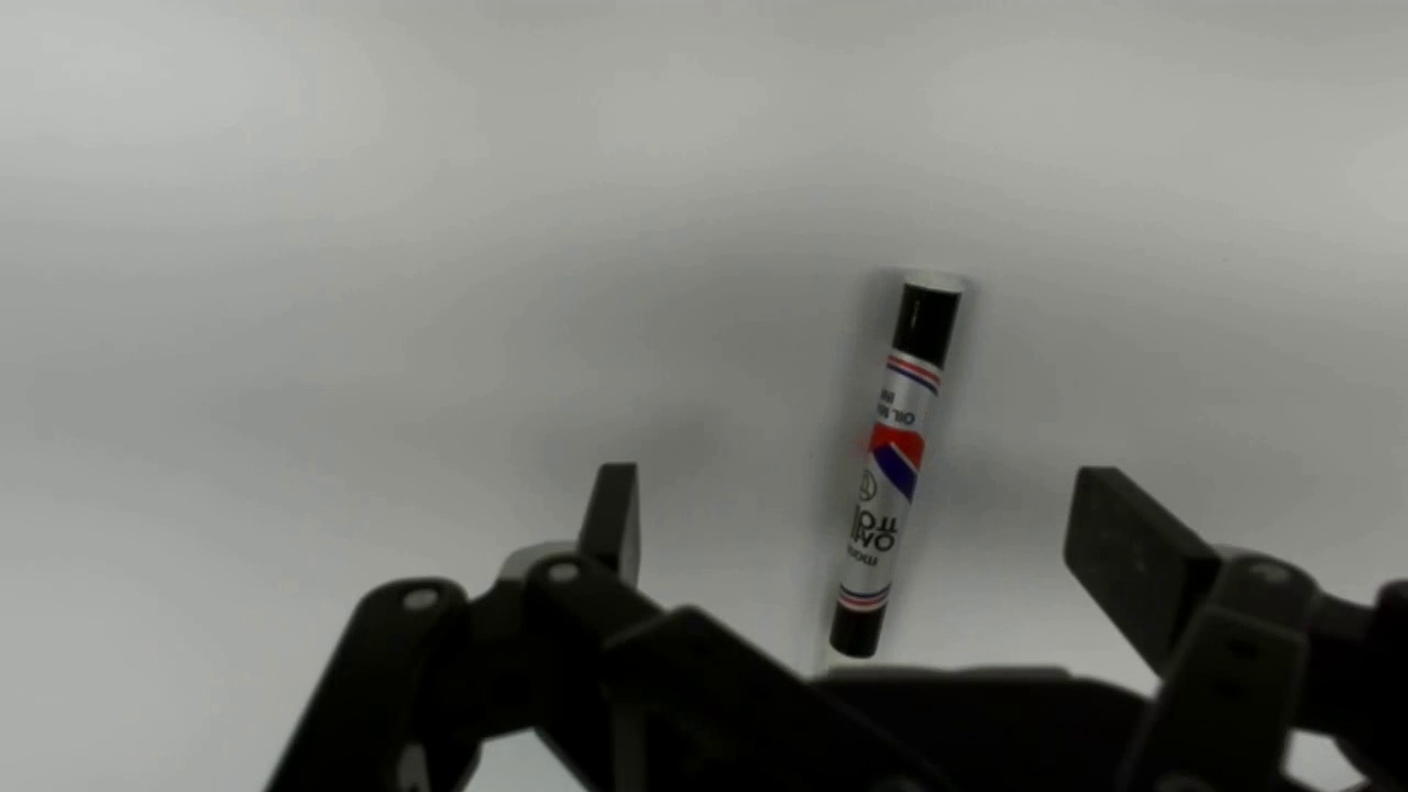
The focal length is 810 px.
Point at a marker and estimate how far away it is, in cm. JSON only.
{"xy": [931, 287], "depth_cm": 22.3}
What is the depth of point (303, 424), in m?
0.253
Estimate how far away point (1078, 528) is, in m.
0.158
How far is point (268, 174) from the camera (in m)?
0.233
